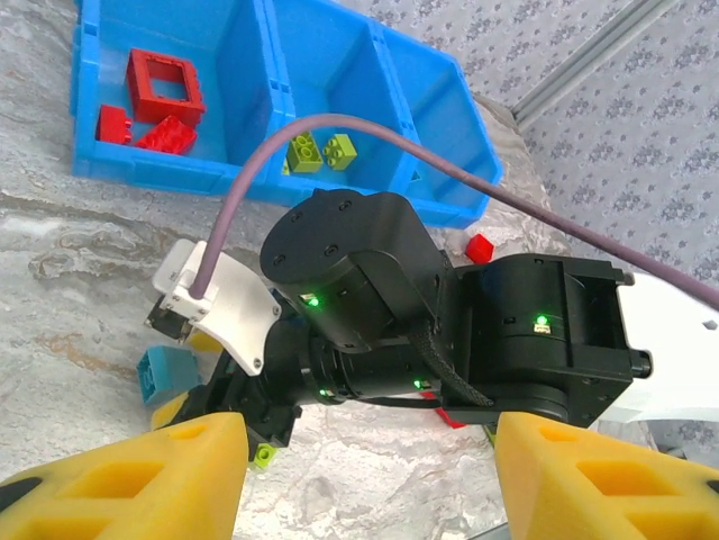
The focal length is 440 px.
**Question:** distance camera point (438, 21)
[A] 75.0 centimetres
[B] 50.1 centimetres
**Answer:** A

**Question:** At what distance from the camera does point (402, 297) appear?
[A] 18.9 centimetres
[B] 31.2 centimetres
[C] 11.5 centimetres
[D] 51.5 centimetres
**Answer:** A

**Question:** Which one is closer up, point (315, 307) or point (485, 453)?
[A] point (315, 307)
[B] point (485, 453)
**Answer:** A

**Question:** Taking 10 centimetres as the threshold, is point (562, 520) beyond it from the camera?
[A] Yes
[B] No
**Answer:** B

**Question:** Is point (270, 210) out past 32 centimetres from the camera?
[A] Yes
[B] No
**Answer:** A

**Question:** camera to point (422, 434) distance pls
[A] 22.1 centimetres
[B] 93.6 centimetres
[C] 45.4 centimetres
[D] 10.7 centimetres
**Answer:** C

